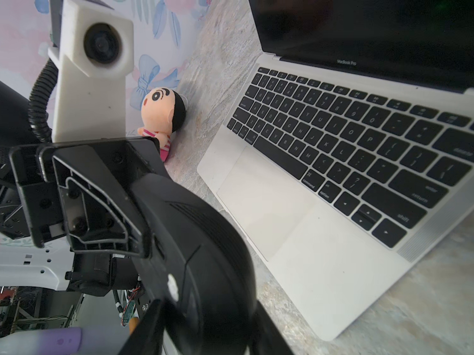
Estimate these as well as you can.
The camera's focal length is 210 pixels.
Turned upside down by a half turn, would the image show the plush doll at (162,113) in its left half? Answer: no
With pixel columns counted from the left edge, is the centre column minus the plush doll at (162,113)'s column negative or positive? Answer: positive
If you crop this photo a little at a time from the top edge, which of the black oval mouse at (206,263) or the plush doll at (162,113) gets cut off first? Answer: the plush doll
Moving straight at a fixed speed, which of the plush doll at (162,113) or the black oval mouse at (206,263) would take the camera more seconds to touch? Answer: the plush doll
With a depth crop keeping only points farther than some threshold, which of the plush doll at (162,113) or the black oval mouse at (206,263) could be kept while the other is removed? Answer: the plush doll
